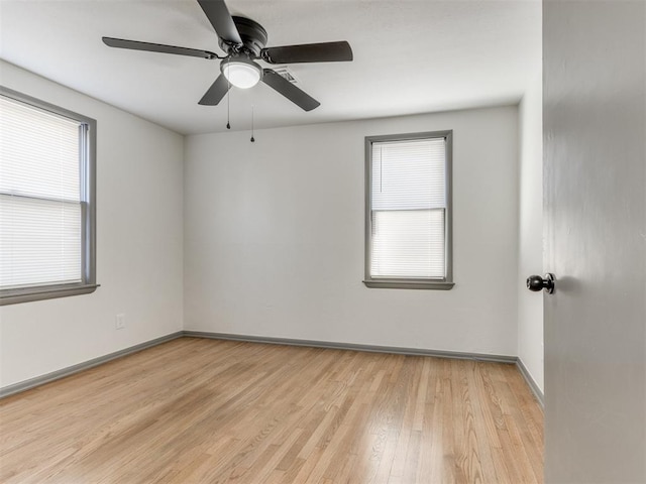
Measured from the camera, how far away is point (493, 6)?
2064mm

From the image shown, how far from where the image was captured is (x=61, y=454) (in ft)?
6.52

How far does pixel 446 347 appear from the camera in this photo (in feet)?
12.3

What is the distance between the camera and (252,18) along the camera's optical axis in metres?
2.17

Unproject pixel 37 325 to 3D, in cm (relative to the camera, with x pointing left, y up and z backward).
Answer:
(226, -66, -295)

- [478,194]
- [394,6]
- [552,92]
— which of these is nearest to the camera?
[552,92]

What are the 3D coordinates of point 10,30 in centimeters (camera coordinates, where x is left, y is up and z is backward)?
(195, 132, -232)

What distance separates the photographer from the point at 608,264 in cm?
69

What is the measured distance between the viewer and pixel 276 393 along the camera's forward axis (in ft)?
9.21

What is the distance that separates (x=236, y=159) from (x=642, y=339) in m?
4.30

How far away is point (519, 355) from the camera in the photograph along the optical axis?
3451mm

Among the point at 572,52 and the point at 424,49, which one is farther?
the point at 424,49

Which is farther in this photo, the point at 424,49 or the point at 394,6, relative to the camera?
the point at 424,49

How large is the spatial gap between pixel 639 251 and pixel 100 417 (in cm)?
288

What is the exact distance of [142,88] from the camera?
318 centimetres

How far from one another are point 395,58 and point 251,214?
7.85 ft

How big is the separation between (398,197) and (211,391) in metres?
2.54

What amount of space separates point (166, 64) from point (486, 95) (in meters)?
2.66

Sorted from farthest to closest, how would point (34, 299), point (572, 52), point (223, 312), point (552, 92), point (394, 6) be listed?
point (223, 312)
point (34, 299)
point (394, 6)
point (552, 92)
point (572, 52)

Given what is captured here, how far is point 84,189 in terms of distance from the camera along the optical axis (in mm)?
3385

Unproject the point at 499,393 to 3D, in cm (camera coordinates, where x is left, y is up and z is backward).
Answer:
(-132, -114, -280)

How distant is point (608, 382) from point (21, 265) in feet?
11.9

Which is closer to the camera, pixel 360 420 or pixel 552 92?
pixel 552 92
